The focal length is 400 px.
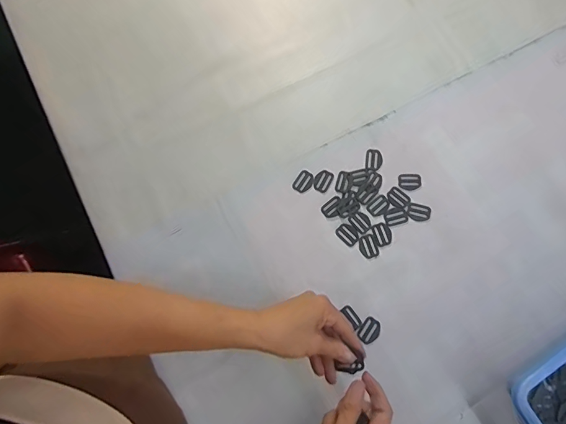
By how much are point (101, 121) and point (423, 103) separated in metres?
0.488

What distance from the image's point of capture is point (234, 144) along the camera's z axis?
59.8 cm

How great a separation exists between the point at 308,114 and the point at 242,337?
347 mm

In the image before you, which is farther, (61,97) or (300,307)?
(61,97)

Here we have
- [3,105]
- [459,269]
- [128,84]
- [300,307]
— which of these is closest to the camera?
[300,307]

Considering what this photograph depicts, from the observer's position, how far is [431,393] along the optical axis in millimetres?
507

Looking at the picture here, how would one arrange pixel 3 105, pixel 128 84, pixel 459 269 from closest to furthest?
pixel 459 269 → pixel 128 84 → pixel 3 105

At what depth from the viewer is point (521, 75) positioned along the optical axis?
56.5cm

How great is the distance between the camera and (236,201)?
23.08 inches

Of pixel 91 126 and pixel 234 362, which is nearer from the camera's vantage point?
pixel 234 362

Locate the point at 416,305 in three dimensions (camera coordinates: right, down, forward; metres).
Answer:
(0.180, 0.125, 0.523)

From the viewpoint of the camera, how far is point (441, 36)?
0.603 meters

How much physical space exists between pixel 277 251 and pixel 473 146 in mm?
325

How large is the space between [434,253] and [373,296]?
0.333 ft

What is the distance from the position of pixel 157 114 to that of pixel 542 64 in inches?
23.61

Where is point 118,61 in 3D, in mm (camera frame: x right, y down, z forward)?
(-261, -244, 653)

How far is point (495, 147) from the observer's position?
1.803 ft

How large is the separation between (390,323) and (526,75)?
1.403 feet

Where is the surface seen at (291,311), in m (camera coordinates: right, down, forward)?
(0.011, 0.099, 0.407)

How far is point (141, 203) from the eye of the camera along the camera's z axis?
1.928 feet

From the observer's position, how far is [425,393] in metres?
0.508

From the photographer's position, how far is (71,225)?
0.874 meters

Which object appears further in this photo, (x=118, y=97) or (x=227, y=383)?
(x=118, y=97)
